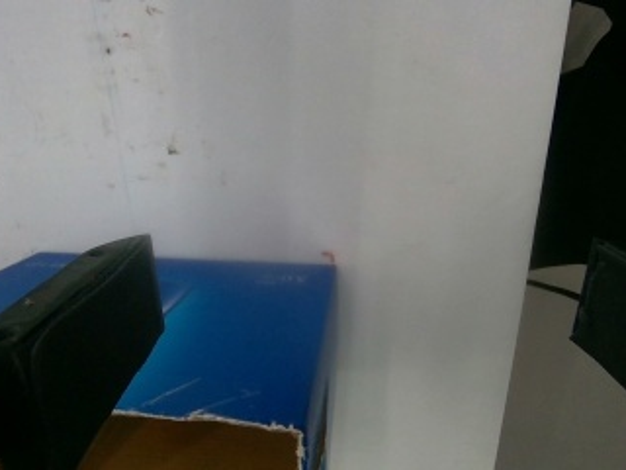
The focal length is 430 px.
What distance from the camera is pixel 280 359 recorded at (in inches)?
8.49

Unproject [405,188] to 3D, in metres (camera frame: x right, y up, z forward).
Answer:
(0.065, 0.032, 0.294)

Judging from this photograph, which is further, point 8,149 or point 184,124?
point 8,149

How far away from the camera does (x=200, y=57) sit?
28.3cm

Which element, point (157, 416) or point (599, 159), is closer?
point (157, 416)

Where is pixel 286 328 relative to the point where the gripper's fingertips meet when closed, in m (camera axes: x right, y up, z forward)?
(-0.028, -0.046, 0.131)

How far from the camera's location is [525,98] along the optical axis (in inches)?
10.44

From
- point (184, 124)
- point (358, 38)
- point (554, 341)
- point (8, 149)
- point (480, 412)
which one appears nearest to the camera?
point (358, 38)

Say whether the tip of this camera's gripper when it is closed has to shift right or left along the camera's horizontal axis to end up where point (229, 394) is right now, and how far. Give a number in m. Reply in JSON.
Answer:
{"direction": "left", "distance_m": 0.050}

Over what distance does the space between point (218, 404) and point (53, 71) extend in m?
0.259

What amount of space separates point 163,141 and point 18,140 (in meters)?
0.113

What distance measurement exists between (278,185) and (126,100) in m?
0.121

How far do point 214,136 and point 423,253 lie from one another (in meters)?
0.171

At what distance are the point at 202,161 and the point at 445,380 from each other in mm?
256

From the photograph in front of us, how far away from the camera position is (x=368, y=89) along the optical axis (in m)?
0.275

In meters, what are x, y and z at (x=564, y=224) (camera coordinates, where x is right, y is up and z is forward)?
(0.234, 0.010, 0.387)

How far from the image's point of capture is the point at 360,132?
0.285 metres

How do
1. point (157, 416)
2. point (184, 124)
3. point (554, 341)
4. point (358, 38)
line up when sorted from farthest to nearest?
point (554, 341), point (184, 124), point (358, 38), point (157, 416)

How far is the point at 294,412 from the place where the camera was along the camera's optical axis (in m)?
0.180

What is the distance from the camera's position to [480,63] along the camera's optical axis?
262 millimetres

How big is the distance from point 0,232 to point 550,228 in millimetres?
477

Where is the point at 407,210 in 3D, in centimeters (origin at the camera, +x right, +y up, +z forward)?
(6.7, 1.7, 29.9)

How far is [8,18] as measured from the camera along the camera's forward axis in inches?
11.42

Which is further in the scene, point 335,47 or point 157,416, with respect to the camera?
point 335,47

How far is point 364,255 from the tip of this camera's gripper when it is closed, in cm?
20.3

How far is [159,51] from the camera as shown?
284 mm

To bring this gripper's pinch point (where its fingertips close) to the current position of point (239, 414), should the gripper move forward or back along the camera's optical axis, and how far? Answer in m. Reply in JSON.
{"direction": "forward", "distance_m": 0.065}
